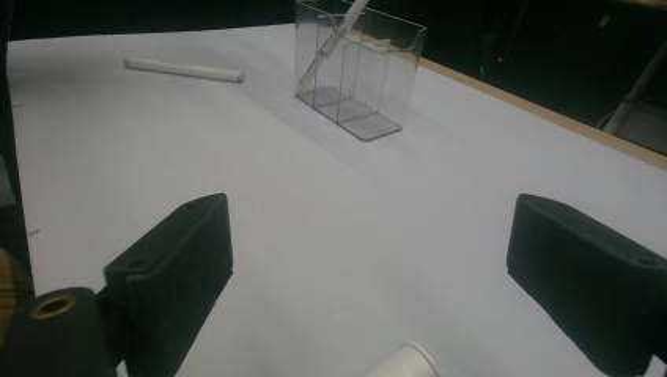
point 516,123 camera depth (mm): 411
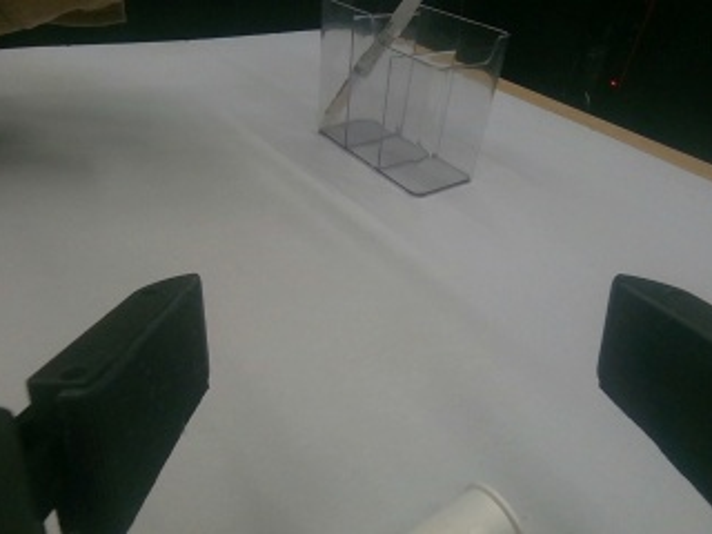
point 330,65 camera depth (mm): 354
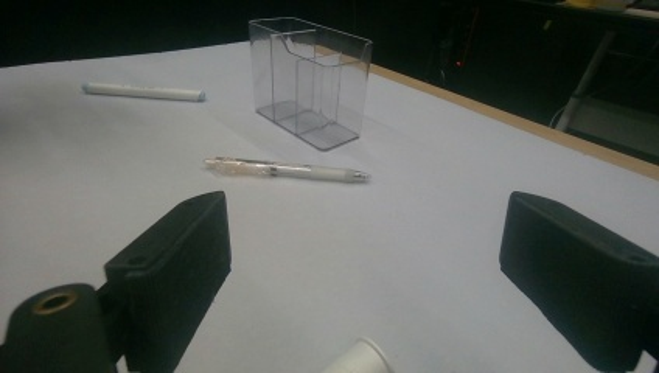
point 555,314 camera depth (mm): 77
